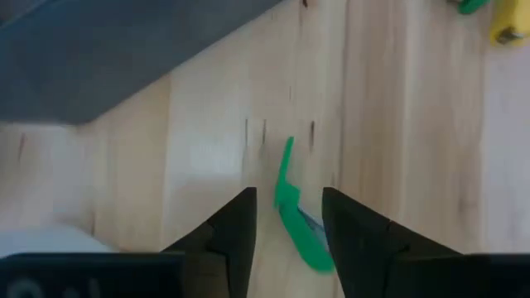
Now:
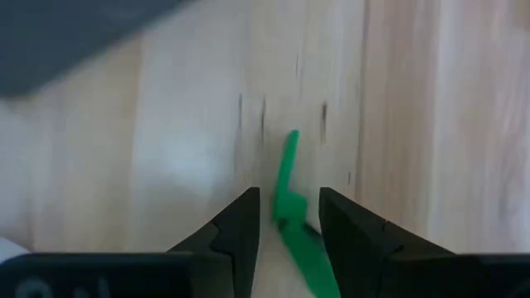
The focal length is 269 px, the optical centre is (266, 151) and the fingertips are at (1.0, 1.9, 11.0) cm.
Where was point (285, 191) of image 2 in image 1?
[283, 181]
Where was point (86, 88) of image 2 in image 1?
[130, 115]
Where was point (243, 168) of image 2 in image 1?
[249, 170]
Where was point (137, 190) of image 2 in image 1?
[170, 189]
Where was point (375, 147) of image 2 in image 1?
[354, 153]
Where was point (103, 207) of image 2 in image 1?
[145, 203]
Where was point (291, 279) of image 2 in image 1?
[288, 251]
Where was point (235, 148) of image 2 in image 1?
[243, 156]
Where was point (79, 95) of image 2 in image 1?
[126, 120]
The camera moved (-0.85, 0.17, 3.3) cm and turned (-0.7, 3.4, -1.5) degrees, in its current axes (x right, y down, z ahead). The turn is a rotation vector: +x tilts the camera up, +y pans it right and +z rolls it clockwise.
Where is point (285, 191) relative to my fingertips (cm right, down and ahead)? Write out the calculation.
Match in image 1: (283, 181)
Lens distortion: small
Corrected for the turn = (283, 181) rotated by (0.7, -3.4, 1.5) degrees = (266, 178)
Disparity in x = 266 − 285 = -19 px
Pixels from centre = 266 − 266 = 0 px
Depth = (focal length × move right − pixels from centre × move ahead) / disparity = (269 × (-0.85) − 0 × 3.3) / (-19) = (-228.65 − 0) / (-19) = -228.65 / (-19) = 12.0 cm
Right of the camera = (x − centre x) × depth / focal length = (285 − 266) × 12.0 / 269 = 0.8 cm
Down from the camera = (y − centre y) × depth / focal length = (191 − 151) × 12.0 / 269 = 1.8 cm
Offset = (right, down, depth) − fingertips = (0.8, 1.8, 12.0) − (1.0, 1.9, 11.0) = (-0.2, -0.1, 1.0) cm
Between the fingers? maybe
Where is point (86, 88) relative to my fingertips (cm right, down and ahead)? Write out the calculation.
Match in image 1: (130, 115)
Lens distortion: small
Corrected for the turn = (130, 115) rotated by (0.7, -3.4, 1.5) degrees = (110, 107)
Disparity in x = 110 − 86 = 24 px
Pixels from centre = 110 − 266 = -156 px
Depth = (focal length × move right − pixels from centre × move ahead) / disparity = (269 × (-0.85) − (-156) × 3.3) / 24 = (-228.65 − (-514.8)) / 24 = 286.15 / 24 = 11.9 cm
Right of the camera = (x − centre x) × depth / focal length = (86 − 266) × 11.9 / 269 = -8.0 cm
Down from the camera = (y − centre y) × depth / focal length = (88 − 151) × 11.9 / 269 = -2.8 cm
Offset = (right, down, depth) − fingertips = (-8.0, -2.8, 11.9) − (1.0, 1.9, 11.0) = (-9.0, -4.7, 0.9) cm
Between the fingers? no
